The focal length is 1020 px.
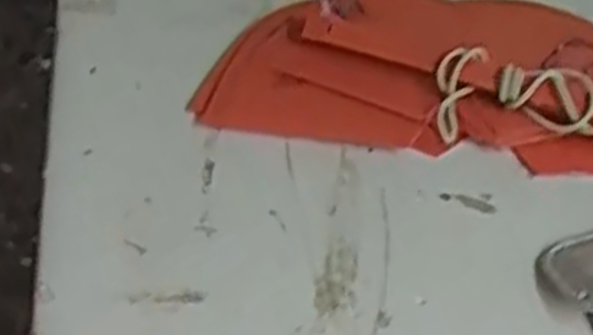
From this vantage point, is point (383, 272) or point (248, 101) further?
point (248, 101)

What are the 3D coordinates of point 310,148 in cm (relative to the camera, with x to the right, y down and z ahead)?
(0.5, -0.7, 37.8)

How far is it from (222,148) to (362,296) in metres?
0.08

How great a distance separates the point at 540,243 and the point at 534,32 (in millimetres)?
98

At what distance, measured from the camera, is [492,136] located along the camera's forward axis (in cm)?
38.1

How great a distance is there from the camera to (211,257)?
1.130 feet

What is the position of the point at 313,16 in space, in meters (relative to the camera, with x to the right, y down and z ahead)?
(0.007, -0.059, 0.408)

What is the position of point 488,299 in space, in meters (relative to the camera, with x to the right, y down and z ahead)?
(0.063, 0.044, 0.340)

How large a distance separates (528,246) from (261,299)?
0.311ft

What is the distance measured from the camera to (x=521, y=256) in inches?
13.84

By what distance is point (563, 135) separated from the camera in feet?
1.24

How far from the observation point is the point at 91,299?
0.33 m

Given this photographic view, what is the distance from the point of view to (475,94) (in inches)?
15.16

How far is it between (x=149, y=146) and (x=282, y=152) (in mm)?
49

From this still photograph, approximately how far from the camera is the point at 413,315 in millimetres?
336

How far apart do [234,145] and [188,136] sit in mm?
17

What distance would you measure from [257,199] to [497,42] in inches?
4.54

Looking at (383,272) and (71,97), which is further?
(71,97)

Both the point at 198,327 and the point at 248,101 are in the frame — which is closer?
the point at 198,327

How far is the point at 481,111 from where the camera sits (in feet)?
1.26

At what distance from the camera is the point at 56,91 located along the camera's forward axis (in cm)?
38.6
